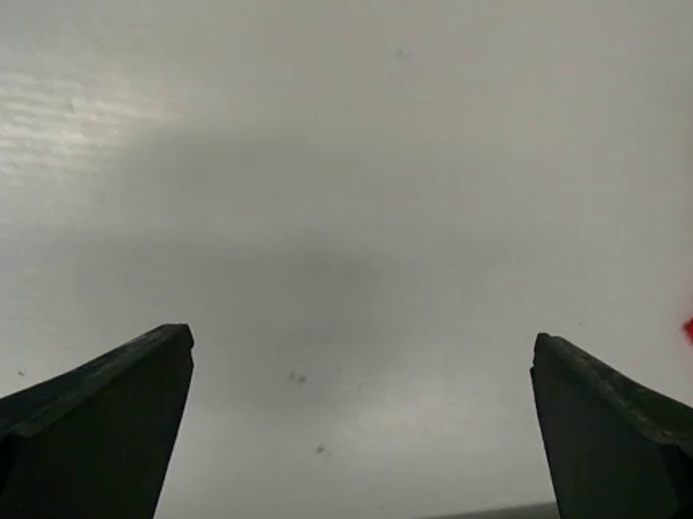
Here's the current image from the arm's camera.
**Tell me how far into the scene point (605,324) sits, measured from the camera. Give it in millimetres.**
353 millimetres

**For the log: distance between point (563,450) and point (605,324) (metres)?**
0.258 metres

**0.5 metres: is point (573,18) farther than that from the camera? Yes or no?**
no

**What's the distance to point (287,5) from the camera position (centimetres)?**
27.7 centimetres

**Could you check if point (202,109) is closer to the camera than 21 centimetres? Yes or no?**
no

